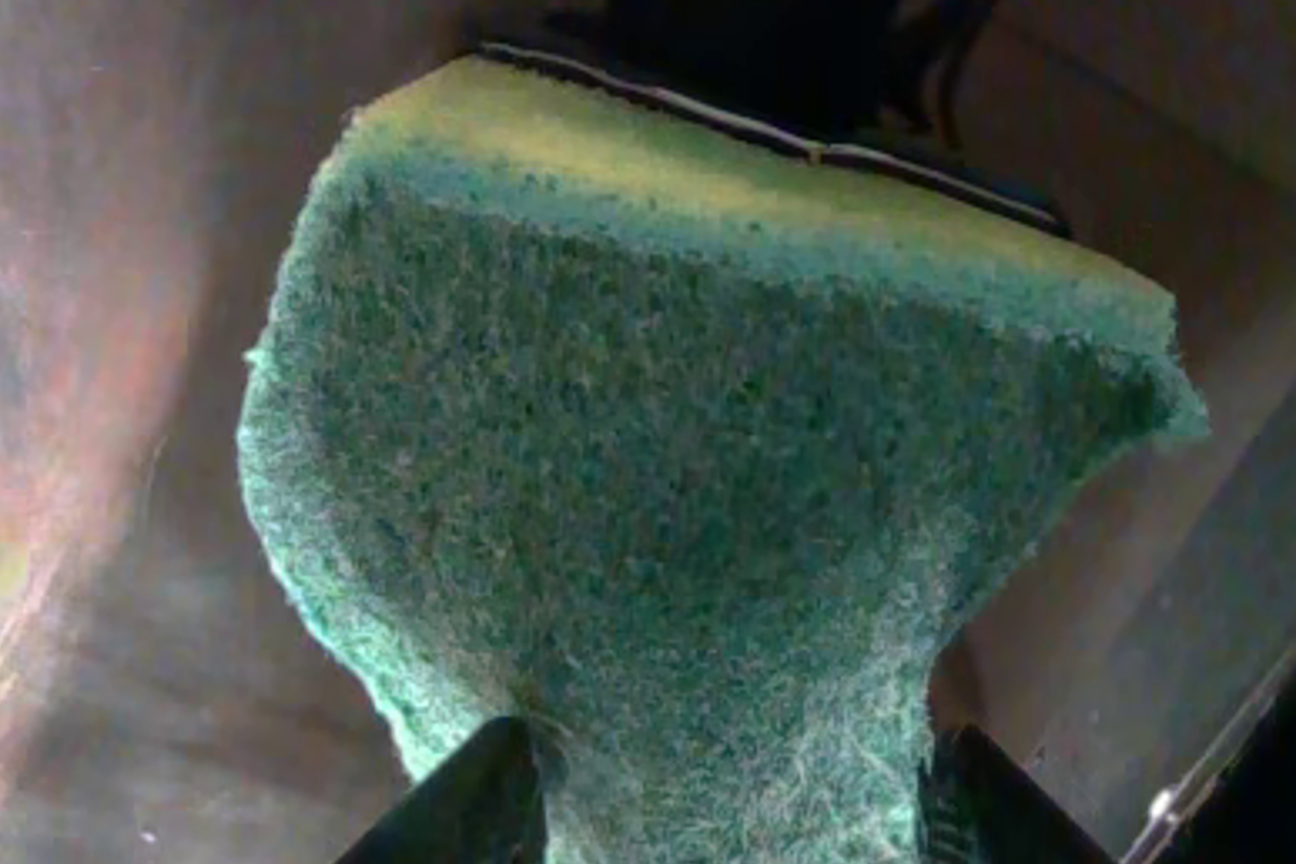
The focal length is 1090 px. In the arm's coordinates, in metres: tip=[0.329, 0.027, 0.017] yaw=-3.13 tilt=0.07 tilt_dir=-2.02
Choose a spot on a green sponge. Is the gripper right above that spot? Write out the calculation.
Green sponge: pixel (698, 396)
Where the gripper would land: (720, 780)
Gap right in the image ≈ -0.002 m
Gap up in the image ≈ 0.037 m
Image right, in the arm's axes = (cos(yaw), sin(yaw)) = (cos(-3.13), sin(-3.13)) = (-1.000, -0.012)
Image up, in the arm's axes = (-sin(yaw), cos(yaw)) = (0.012, -1.000)
Move = gap right × image right + gap up × image up = -0.002 × (-1.000, -0.012) + 0.037 × (0.012, -1.000) = (0.002, -0.037) m
New position = tip + move = (0.329, 0.027) + (0.002, -0.037) = (0.331, -0.010) m
Length of the move = √(0.002² + (-0.037)²) = 0.037 m
Lined up (within 0.02 m)? 0.037 ≥ 0.02, so no
